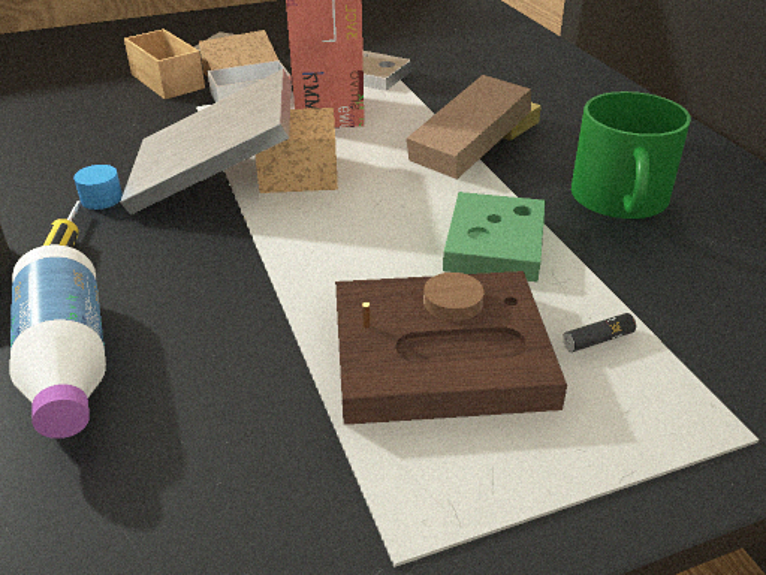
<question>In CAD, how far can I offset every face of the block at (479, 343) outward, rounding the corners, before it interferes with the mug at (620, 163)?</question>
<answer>12.2 cm</answer>
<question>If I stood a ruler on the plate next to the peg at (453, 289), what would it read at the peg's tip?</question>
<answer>1.1 cm</answer>
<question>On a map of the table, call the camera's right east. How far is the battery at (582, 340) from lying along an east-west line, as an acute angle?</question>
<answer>24 deg</answer>
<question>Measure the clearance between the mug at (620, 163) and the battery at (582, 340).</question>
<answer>11.4 cm</answer>
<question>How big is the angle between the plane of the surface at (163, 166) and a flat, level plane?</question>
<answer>25 deg</answer>
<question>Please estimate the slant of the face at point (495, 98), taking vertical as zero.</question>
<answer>79 deg</answer>
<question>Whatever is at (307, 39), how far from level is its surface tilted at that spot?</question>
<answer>90 deg</answer>
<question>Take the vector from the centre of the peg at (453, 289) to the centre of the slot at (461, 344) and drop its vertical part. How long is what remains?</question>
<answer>4.3 cm</answer>
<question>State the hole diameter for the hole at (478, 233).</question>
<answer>1.8 cm</answer>
